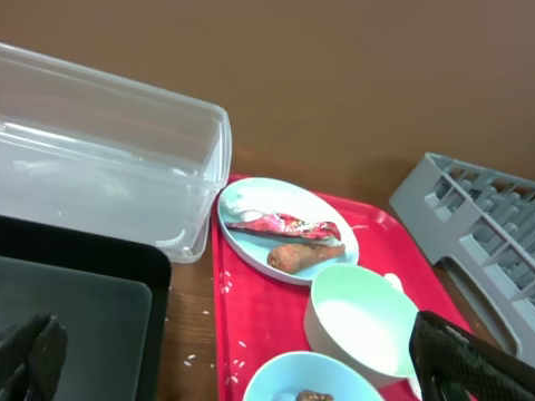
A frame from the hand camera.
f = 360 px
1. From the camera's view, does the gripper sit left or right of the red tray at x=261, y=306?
Left.
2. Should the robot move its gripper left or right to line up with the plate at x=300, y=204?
Right.
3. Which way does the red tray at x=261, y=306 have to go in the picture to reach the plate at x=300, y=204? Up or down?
Up.
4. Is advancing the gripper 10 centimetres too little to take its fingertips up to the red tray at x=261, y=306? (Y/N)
Y.
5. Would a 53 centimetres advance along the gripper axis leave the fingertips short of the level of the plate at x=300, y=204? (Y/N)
N.
